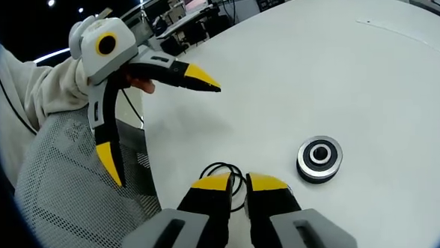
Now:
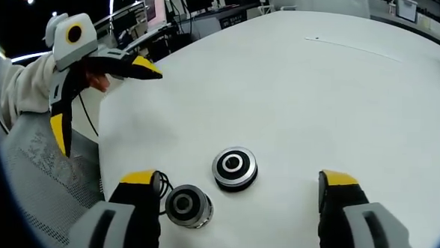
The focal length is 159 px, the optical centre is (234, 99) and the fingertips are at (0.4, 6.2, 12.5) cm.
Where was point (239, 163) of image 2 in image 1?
[327, 154]
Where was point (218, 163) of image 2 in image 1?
[305, 153]
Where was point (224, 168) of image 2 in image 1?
[311, 158]
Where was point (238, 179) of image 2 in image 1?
[325, 172]
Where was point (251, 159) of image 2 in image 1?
[338, 150]
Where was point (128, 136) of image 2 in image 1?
[176, 129]
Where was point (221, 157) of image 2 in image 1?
[307, 147]
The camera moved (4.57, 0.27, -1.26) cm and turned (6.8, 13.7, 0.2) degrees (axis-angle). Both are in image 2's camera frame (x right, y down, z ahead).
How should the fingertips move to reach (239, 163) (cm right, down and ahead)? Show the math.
In image 1: (327, 154)
Lens distortion: too large to triangulate
Depth ≈ 13.4 cm
Right of the camera ≈ 0.4 cm
Down from the camera ≈ 5.8 cm
Offset = (right, down, depth) - fingertips = (0.4, 5.8, 13.4) - (0.4, 6.2, 12.5) = (0.0, -0.4, 0.9) cm
Between the fingers? maybe
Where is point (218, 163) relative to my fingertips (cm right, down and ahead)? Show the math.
In image 1: (305, 153)
Lens distortion: too large to triangulate
Depth ≈ 13.9 cm
Right of the camera ≈ -1.5 cm
Down from the camera ≈ 6.0 cm
Offset = (right, down, depth) - fingertips = (-1.5, 6.0, 13.9) - (0.4, 6.2, 12.5) = (-1.9, -0.2, 1.4) cm
Between the fingers? maybe
